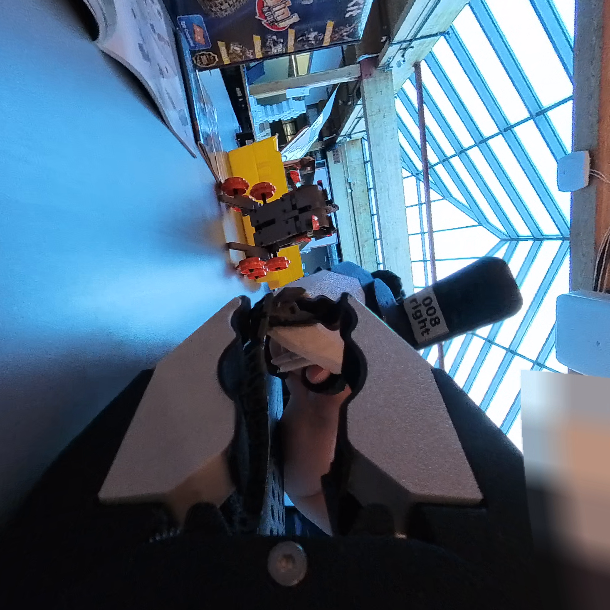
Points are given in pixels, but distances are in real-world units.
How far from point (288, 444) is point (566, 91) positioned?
643.2 cm

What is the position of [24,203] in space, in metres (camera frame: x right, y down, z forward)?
(-0.078, -0.027, 0.093)

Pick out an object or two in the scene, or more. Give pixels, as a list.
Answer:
- dark grey toy track chain (258,384)

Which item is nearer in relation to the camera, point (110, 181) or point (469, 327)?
point (110, 181)

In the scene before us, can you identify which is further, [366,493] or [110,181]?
[110,181]

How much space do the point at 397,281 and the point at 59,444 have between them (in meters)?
0.331

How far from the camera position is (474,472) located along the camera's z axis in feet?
0.213

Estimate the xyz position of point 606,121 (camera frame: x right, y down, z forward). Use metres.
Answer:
(1.903, -1.141, 2.263)

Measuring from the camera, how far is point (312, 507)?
359 millimetres

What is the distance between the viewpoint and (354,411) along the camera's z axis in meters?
0.079

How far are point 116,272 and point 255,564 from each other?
124 mm

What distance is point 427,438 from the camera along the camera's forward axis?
72mm

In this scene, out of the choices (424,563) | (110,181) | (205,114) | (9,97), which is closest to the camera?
(424,563)

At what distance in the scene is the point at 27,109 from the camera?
0.342ft

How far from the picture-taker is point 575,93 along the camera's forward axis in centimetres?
241.3

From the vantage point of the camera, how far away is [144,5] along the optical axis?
0.271 m

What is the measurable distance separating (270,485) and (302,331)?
0.150 m

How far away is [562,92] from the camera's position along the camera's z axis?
487.9cm
